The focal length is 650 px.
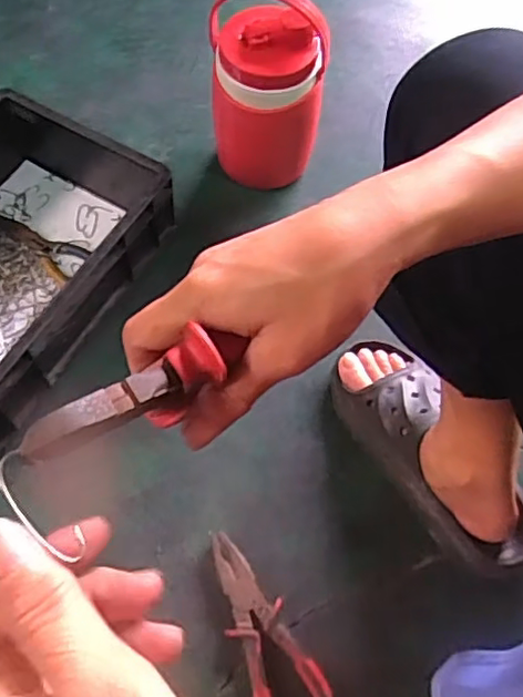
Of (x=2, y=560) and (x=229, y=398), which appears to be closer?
(x=2, y=560)

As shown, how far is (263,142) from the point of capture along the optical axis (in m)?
0.717

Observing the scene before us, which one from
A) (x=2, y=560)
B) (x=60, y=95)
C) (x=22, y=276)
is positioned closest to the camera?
(x=2, y=560)

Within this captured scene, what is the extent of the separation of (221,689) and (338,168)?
0.587 metres

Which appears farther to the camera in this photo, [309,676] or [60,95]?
[60,95]

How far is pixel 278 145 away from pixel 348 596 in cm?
46.3

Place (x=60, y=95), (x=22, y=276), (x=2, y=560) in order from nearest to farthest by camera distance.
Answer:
(x=2, y=560)
(x=22, y=276)
(x=60, y=95)

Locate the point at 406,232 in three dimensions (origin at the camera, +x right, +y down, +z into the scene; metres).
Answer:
(0.055, -0.046, 0.248)

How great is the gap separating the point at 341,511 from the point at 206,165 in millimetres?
462

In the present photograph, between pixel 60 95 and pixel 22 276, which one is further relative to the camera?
pixel 60 95

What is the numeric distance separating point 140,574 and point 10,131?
699 mm

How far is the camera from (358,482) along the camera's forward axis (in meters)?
0.687

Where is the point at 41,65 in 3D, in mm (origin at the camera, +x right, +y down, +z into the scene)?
(-336, -432, 927)

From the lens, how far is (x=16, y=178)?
2.638ft

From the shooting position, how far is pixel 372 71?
35.27 inches

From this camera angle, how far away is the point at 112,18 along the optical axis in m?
0.938

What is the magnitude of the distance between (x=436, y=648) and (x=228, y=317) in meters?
0.479

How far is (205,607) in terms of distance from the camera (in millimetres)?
637

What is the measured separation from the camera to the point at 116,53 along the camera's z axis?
0.918 m

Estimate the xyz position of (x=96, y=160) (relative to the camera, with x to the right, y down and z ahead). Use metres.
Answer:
(-0.209, -0.241, 0.794)

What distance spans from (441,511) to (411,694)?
0.148m

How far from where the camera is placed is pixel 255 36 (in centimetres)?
63.5

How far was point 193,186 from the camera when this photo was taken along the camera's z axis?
845 mm
